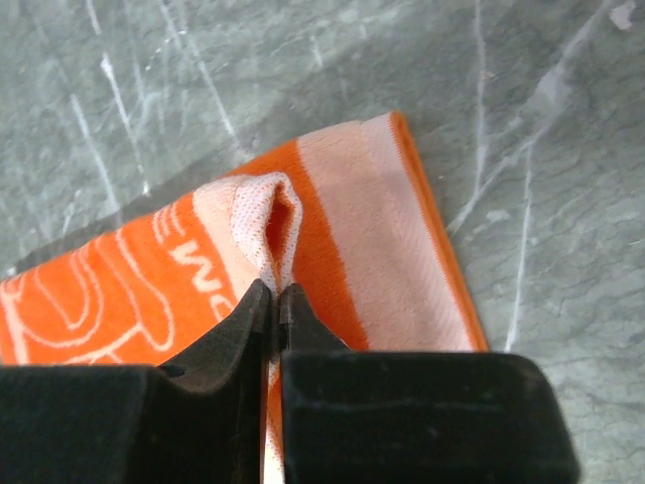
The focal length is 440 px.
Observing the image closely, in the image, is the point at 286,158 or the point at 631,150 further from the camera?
the point at 286,158

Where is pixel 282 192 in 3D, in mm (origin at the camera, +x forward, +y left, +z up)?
(160, 15, 18)

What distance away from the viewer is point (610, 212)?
0.183 m

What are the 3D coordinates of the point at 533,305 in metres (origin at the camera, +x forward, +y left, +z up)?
(0.201, -0.094, -0.028)

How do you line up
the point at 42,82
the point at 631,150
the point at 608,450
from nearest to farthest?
the point at 631,150
the point at 608,450
the point at 42,82

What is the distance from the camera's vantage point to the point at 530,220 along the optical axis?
19.5 centimetres

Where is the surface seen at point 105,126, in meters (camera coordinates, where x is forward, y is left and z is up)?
(0.284, 0.146, 0.077)

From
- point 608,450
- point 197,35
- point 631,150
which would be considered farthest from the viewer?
point 197,35

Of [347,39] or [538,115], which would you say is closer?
[538,115]

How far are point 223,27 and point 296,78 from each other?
0.177ft

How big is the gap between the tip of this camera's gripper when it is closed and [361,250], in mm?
68

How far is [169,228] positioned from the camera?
22.7cm

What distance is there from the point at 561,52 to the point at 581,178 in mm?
51

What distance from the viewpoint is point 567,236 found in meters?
0.190

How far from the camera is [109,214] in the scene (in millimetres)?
298

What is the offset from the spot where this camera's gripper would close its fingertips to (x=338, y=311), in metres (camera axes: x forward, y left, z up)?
(0.061, -0.022, -0.015)

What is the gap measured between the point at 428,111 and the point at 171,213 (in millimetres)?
136

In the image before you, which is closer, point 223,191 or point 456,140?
point 223,191

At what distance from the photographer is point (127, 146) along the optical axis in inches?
11.00

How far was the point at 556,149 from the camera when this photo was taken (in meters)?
0.186

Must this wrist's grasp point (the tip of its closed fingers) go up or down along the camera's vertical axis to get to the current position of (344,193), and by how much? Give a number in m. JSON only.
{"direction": "up", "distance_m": 0.041}

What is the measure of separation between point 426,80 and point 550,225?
0.084 meters

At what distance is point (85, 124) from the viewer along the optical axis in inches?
11.45

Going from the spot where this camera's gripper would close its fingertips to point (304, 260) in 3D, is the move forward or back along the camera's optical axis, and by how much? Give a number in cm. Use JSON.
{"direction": "forward", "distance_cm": 6.2}

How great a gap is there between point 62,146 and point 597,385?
35.2cm

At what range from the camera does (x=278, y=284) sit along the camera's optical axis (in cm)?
14.2

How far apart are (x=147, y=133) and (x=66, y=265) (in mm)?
102
